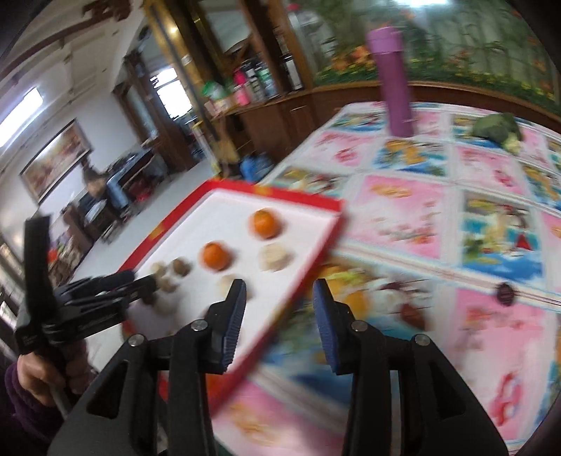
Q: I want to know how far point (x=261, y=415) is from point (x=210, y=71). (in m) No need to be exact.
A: 2.35 meters
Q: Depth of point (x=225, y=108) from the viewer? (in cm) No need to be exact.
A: Roughly 167 centimeters.
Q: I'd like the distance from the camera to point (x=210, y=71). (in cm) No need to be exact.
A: Approximately 160 centimeters.
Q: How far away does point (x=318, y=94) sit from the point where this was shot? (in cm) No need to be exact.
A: I'd estimate 122 centimeters.
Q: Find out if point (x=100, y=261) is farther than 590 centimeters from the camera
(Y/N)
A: N.
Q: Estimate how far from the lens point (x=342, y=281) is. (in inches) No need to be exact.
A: Somewhere near 8 inches.
